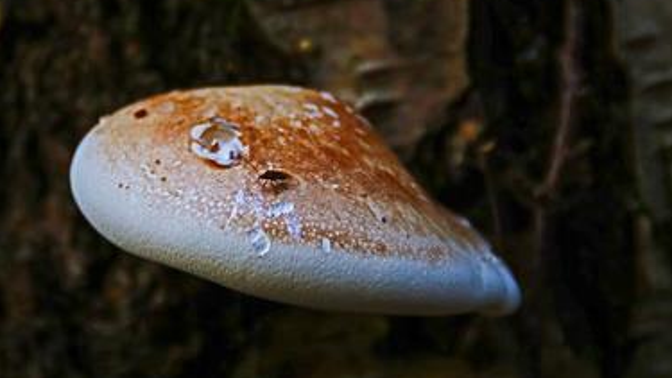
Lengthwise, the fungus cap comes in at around 0.095 m.
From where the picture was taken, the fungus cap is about 0.310 m away.
